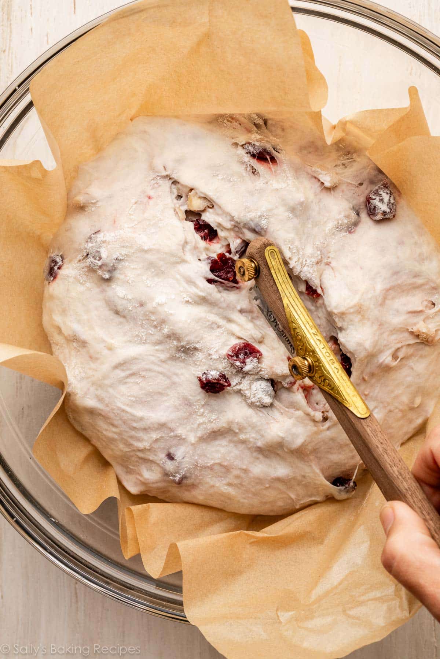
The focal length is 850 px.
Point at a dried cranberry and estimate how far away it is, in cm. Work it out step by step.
Position in the image: (381, 202)
Endpoints: (380, 219), (382, 181)
Span in the image = √((382 − 380)² + (219 − 181)²) = 38 px
Real span ≈ 1.6 cm
Depth = focal length × real span / span in the image = 850 × 1.6 / 38 = 35.8 cm
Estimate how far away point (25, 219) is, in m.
0.36
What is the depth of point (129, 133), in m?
0.37
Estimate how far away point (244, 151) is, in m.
0.36
